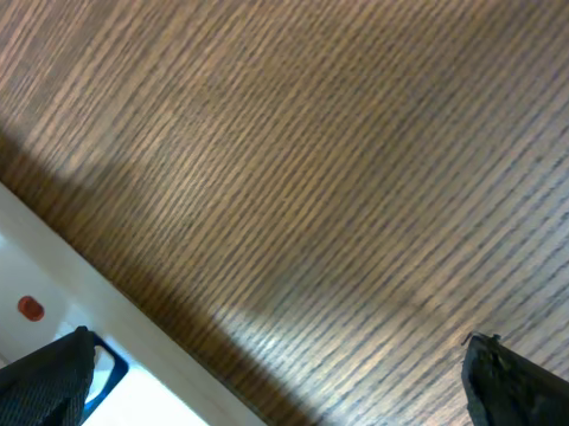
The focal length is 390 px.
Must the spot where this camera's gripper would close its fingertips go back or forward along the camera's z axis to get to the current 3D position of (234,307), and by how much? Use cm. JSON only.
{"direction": "forward", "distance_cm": 2.0}

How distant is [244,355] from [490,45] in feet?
0.353

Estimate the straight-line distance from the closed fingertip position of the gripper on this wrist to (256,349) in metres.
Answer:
0.022

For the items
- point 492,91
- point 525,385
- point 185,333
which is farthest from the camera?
point 185,333

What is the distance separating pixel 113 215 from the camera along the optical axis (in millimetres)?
118

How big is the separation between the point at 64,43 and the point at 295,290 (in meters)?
0.102

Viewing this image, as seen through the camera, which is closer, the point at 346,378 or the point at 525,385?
the point at 525,385

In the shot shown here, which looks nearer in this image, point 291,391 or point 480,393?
point 480,393

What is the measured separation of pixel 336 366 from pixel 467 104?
8.0 centimetres

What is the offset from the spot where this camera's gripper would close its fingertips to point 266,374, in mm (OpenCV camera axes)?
(-4, 14, 20)

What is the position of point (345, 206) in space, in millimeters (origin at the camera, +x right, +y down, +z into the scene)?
(17, -2, 106)

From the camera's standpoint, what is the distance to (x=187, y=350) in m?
0.118

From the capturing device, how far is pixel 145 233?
0.117 m

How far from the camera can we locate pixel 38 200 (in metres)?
0.122

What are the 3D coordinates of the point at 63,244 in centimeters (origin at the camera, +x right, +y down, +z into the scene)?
(-6.9, 1.0, 11.8)

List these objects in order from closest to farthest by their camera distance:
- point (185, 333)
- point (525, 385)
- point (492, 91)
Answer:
1. point (525, 385)
2. point (492, 91)
3. point (185, 333)

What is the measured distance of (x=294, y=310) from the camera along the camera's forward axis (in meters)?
0.111

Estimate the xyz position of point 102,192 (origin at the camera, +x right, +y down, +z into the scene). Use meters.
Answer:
(-0.056, -0.006, 0.118)

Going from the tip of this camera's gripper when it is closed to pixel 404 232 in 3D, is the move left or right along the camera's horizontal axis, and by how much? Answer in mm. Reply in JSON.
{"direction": "right", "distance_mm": 34}

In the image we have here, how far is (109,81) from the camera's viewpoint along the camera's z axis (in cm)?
11.4

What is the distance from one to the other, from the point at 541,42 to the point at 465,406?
0.097 metres

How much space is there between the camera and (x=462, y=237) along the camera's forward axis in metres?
0.101

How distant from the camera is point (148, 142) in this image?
0.373 ft

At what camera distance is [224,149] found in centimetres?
11.0

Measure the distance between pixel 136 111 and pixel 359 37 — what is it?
0.067 meters

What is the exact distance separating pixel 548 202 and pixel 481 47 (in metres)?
0.042
